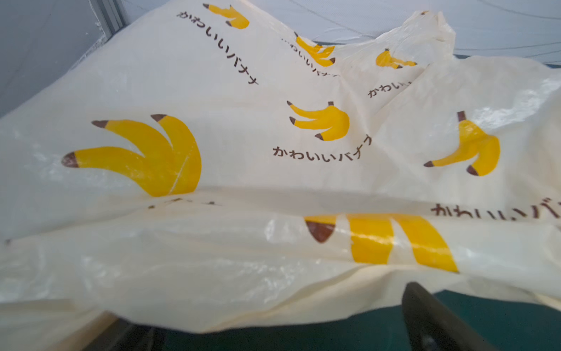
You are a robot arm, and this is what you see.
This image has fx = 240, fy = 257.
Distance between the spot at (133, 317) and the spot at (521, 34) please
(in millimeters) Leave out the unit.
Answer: 546
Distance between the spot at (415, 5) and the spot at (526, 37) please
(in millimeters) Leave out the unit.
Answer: 187
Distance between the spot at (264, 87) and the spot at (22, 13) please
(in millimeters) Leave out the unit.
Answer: 290
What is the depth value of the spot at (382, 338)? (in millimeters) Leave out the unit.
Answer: 149
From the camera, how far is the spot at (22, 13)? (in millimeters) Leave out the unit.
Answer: 270
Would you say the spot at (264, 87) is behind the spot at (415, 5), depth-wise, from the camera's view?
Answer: no
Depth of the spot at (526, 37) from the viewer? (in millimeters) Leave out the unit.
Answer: 345
